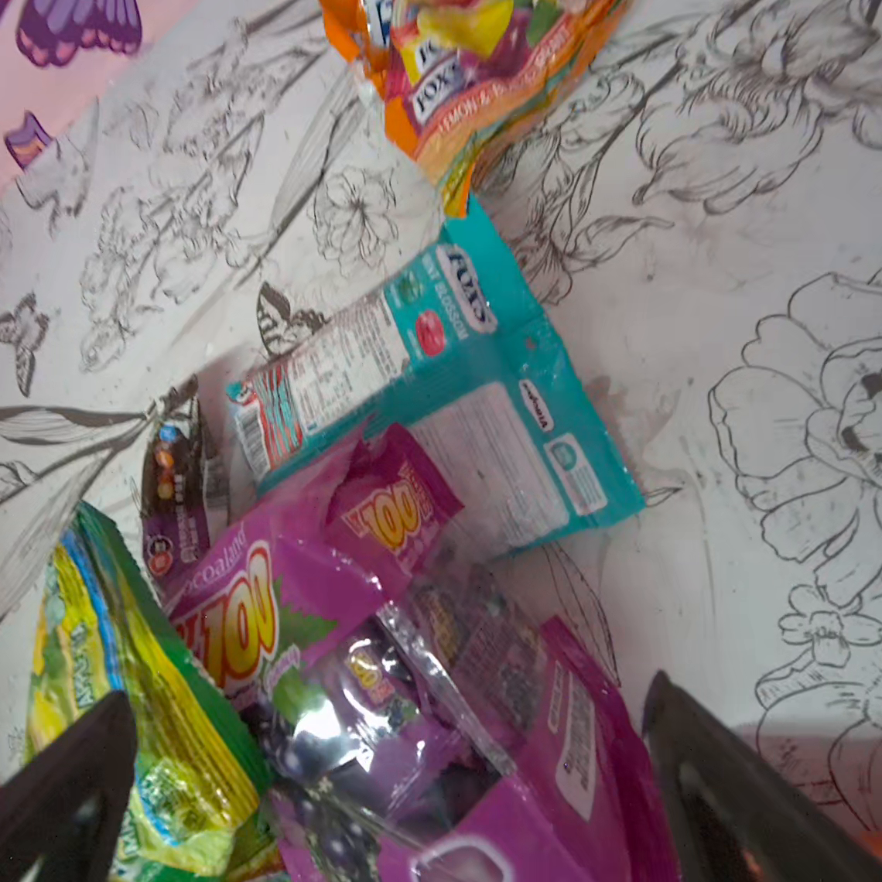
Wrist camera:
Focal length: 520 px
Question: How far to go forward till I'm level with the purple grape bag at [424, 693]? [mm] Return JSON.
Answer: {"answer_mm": 32}

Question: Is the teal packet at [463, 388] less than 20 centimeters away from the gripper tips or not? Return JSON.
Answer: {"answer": true}

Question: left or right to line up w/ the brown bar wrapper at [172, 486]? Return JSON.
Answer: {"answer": "left"}

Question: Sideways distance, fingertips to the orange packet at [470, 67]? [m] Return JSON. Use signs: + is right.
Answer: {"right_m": 0.031}

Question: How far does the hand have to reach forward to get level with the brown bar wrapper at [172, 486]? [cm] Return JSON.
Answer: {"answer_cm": 17.1}

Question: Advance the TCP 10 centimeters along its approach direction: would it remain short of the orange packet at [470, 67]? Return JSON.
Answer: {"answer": true}

